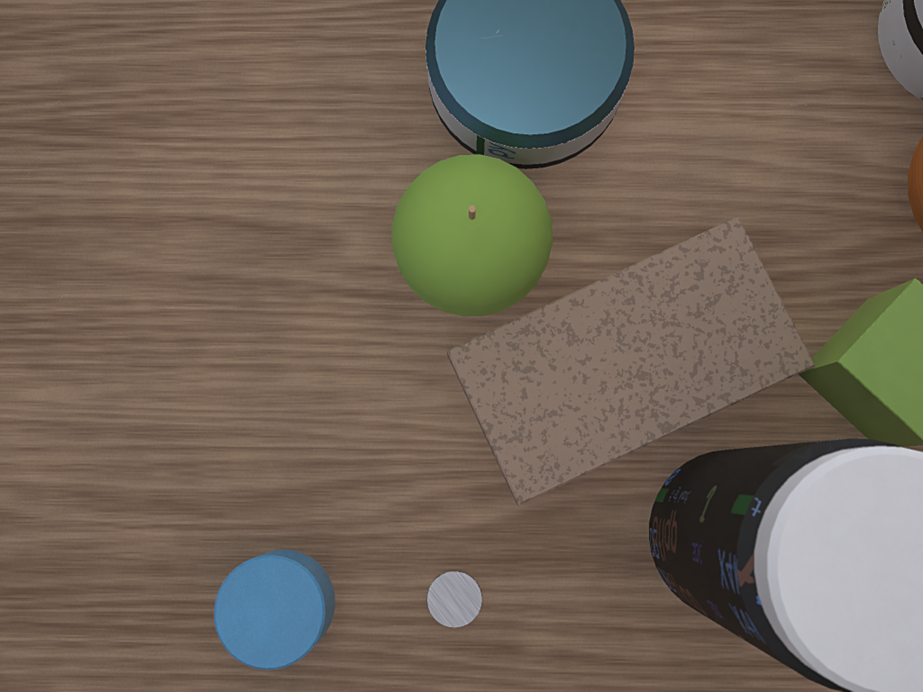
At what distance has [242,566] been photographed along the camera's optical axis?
14.21 inches

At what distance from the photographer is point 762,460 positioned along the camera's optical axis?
0.927 feet

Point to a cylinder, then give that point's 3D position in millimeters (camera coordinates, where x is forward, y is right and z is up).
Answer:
(274, 609), at (359, -71, -100)

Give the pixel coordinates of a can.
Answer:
(528,75)

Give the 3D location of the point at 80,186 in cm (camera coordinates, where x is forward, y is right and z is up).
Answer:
(41.1, -16.5, 6.9)

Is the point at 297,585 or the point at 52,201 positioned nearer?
the point at 297,585

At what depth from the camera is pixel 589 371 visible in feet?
1.24

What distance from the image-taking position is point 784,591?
0.24 m

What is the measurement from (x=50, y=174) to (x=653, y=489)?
0.956 feet

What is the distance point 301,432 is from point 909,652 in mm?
244

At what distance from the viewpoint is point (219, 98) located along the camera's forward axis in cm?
41.6

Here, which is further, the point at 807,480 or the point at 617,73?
the point at 617,73

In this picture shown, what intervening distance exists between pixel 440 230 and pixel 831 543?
6.92 inches

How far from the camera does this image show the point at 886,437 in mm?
375

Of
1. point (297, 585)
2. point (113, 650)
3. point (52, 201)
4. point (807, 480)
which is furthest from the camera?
point (52, 201)

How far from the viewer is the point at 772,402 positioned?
0.40 m

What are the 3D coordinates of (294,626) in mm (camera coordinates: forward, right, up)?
(358, -63, -106)

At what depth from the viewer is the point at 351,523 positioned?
0.39 metres

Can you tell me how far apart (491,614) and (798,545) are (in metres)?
0.17
